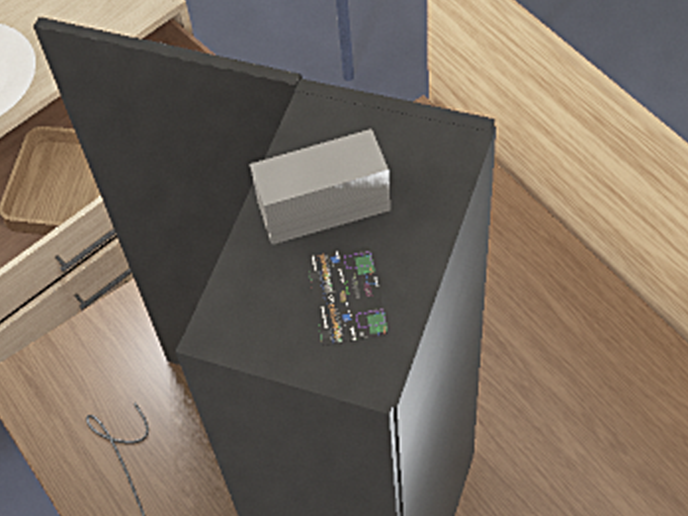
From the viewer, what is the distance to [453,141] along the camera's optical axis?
1.08 metres

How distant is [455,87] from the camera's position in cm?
198.9

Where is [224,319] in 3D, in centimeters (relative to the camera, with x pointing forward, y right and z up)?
(100.1, -9.9, -5.1)

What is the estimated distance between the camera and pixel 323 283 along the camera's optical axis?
1.01 meters

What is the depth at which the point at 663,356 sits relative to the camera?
177.1 cm

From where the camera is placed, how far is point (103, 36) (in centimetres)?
118.2

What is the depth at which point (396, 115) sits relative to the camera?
110.4 cm

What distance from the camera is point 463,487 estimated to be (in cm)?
167.6

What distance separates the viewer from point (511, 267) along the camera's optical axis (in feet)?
6.12

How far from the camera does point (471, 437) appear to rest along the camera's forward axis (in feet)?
5.26

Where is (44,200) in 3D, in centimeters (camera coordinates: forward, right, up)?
(226.9, -57.0, 11.0)
